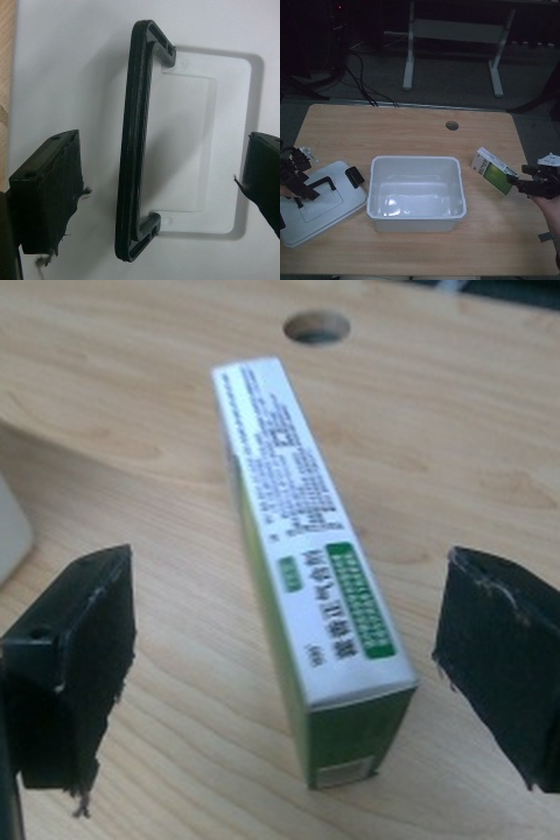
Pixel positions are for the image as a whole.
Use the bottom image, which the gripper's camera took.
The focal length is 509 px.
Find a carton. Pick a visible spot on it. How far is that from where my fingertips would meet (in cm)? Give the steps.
Where the fingertips would meet: pixel (277, 589), depth: about 11.2 cm
Carton: pixel (309, 584), depth: about 13.6 cm
Forward = object depth - fingertip depth = 13.6 - 11.2 = 2.4 cm
Right of the fingertips: about 1.0 cm
Down from the fingertips: about 0.0 cm
Total distance = sqrt(forward^2 + right^2 + down^2) = sqrt(2.4^2 + 1.0^2 + 0.0^2) = 2.6 cm
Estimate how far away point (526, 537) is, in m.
0.252
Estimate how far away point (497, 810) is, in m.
0.183
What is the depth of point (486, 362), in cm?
33.7
